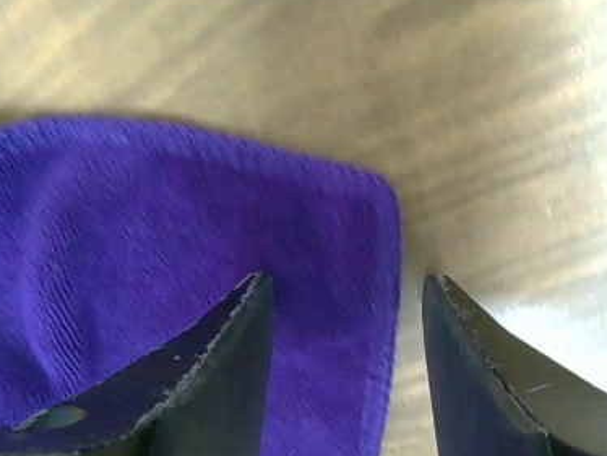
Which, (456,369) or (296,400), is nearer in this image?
(456,369)

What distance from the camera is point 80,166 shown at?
17.2 cm

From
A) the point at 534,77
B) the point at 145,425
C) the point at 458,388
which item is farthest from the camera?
the point at 534,77

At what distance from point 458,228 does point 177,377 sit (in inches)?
3.40

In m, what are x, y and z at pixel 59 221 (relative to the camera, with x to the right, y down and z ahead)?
(-0.068, -0.001, 0.177)

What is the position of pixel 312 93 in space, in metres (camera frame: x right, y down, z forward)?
(0.002, -0.032, 0.153)

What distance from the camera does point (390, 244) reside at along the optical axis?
0.515 ft

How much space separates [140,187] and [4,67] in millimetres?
48

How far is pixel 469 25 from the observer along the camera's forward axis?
0.140 meters

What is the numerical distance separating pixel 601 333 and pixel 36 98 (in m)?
0.161

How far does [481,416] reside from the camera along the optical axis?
3.54 inches

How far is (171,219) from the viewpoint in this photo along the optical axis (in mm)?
171

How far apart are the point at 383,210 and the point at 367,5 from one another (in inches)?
1.87

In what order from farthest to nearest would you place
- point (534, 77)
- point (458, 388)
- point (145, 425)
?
point (534, 77)
point (458, 388)
point (145, 425)

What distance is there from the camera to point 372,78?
0.149m

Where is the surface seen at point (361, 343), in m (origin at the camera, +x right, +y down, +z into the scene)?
(0.016, 0.032, 0.167)

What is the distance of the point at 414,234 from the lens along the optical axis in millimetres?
156

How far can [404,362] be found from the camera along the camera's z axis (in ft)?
0.546

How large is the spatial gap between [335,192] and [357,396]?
0.195 ft

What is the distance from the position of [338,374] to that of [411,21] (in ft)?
0.307

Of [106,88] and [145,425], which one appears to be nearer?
[145,425]

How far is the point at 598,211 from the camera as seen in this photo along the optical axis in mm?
143

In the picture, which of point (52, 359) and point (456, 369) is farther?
point (52, 359)
